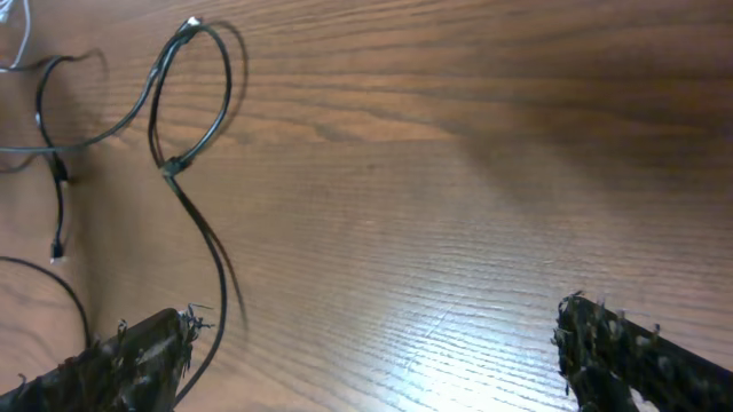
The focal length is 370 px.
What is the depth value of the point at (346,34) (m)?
Estimated at 0.256 meters.

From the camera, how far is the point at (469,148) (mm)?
I'd estimate 210 millimeters.

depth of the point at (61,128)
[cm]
It's roughly 46.1 centimeters from the lens.

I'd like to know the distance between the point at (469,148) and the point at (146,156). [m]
Best guess: 0.316 meters.

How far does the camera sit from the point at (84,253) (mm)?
413 millimeters from the camera.

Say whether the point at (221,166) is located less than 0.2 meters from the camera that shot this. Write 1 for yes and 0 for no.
0

